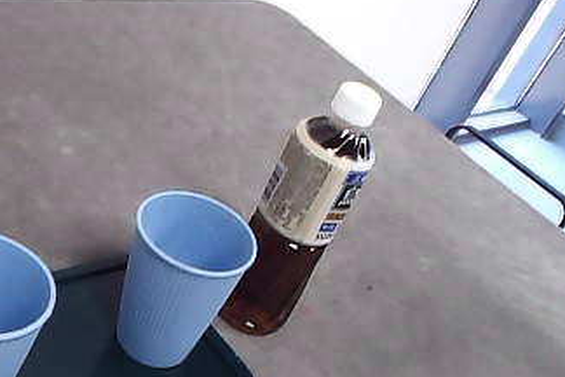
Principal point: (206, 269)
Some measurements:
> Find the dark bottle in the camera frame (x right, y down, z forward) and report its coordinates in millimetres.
71, -43, 556
